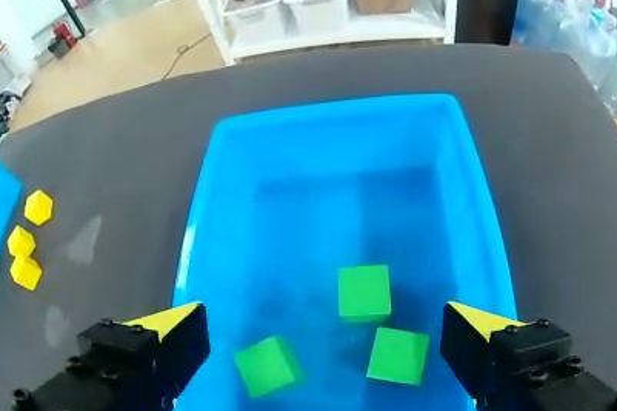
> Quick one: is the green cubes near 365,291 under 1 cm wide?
No.
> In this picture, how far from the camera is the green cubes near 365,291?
I'd estimate 17.9 cm.
